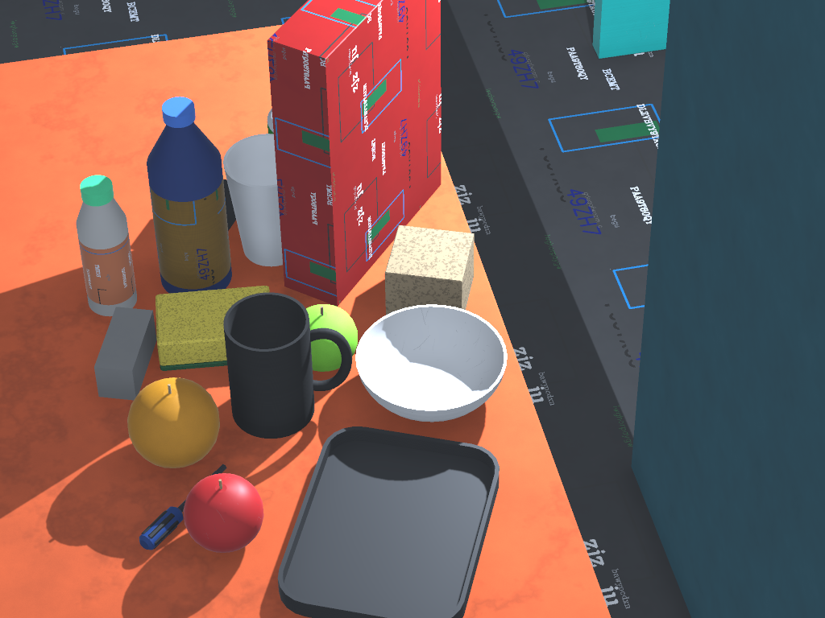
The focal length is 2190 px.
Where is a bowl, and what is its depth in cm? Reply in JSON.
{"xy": [431, 362], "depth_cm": 206.0}
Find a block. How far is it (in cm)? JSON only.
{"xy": [126, 353], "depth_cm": 202.4}
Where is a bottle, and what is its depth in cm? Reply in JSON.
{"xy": [188, 204], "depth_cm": 204.9}
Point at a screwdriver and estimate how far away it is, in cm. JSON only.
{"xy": [165, 524], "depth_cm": 190.3}
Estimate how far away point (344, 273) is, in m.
2.112
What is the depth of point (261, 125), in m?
2.331
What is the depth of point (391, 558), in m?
1.889
